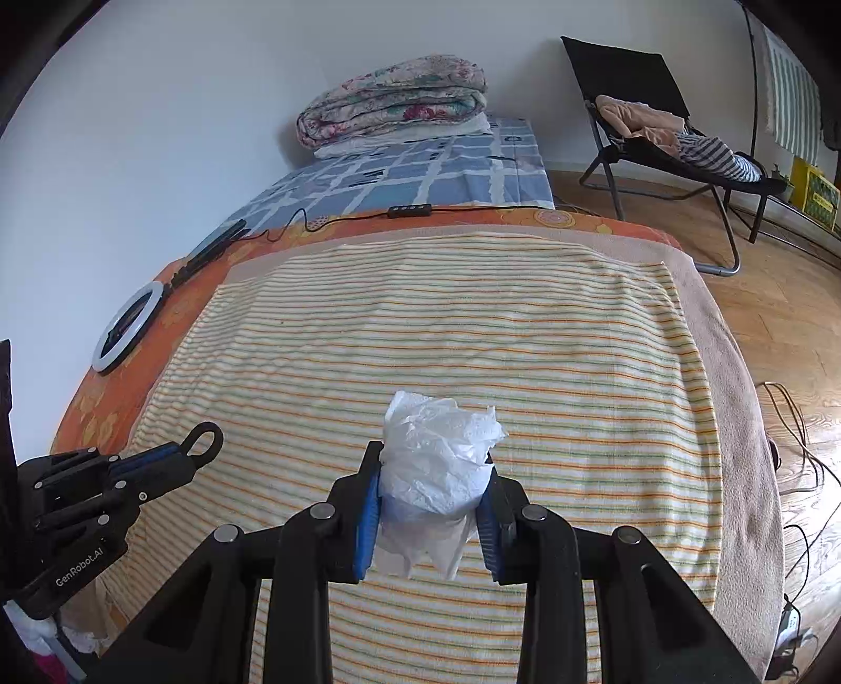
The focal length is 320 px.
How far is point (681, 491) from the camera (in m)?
0.147
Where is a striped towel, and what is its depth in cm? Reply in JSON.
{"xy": [579, 345], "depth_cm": 22.8}
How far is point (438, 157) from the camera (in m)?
0.730
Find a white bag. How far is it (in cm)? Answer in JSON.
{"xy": [436, 473], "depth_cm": 9.3}
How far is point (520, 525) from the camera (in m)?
0.075
